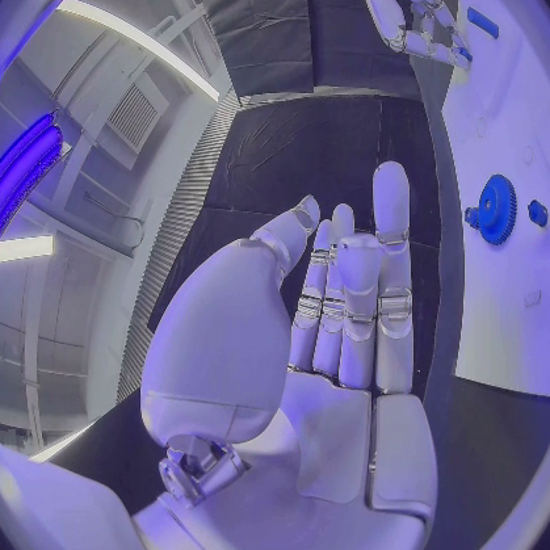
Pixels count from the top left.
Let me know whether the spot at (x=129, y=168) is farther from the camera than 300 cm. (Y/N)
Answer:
N
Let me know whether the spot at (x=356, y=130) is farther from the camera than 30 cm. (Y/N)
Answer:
Y
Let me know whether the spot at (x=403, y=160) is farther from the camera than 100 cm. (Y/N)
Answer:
N
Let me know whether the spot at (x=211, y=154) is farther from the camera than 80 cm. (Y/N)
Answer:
Y
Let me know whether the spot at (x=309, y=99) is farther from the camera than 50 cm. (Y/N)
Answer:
Y
